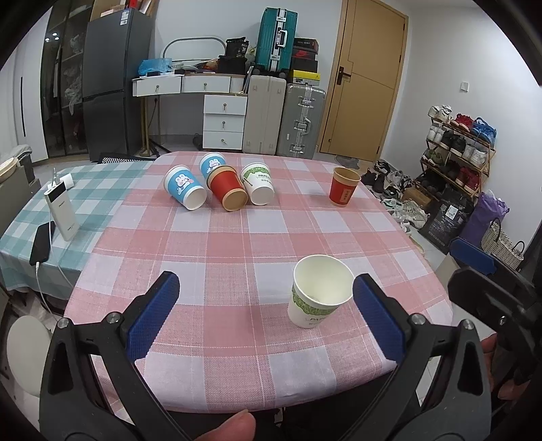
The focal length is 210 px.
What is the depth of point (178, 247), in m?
0.376
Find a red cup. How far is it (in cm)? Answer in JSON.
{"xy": [343, 187], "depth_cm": 55.0}
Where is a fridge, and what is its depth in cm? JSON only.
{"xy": [112, 85], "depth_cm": 136.4}
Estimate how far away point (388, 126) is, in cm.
282.1
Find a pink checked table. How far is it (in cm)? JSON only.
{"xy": [237, 244], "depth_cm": 40.8}
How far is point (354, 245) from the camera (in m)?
0.454
